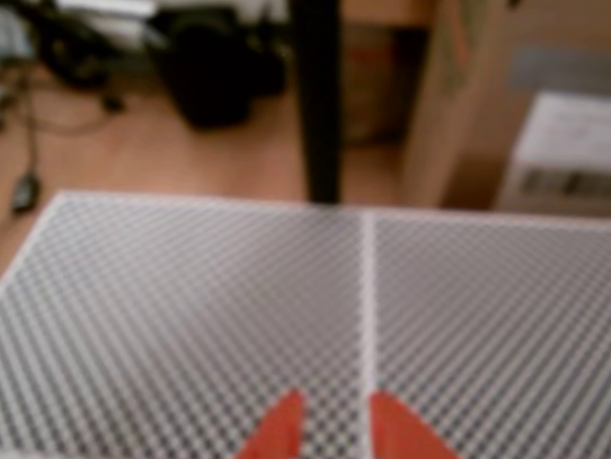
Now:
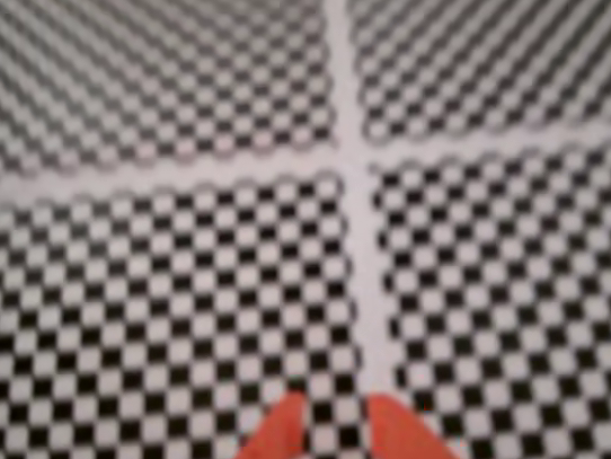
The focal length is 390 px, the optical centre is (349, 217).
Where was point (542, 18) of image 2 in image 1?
[472, 391]
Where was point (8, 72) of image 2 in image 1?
[178, 385]
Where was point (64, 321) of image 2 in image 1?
out of view
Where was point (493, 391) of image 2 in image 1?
out of view
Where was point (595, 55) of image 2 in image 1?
[499, 421]
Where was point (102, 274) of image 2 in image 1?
out of view
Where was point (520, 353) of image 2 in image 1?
out of view
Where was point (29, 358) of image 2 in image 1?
out of view
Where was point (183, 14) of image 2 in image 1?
[279, 362]
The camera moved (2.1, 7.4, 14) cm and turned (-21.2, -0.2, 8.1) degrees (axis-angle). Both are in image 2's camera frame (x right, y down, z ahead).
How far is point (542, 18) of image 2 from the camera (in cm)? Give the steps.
In image 1: (472, 391)
Lens distortion: small
Without the rotation = (472, 391) rotated by (21.2, 0.2, -8.1) degrees = (476, 220)
Shift in y = 220 - 18 = 202 px
Pixels from centre = 220 - 217 = 3 px
Depth = (focal length · move down - pixels from centre · move ahead) / shift = (390 · 7.4 - 3 · 14) / 202 = (2886 - 42) / 202 = 2844 / 202 = 14.1 cm
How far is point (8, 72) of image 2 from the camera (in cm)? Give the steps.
In image 1: (178, 385)
Lens distortion: small
Without the rotation = (178, 385) rotated by (21.2, 0.2, -8.1) degrees = (208, 251)
Shift in x = 208 - 8 = 200 px
Pixels from centre = 208 - 349 = -141 px
Depth = (focal length · move right - pixels from centre · move ahead) / shift = (390 · 2.1 - (-141) · 14) / 200 = (819 - (-1974)) / 200 = 2793 / 200 = 14.0 cm
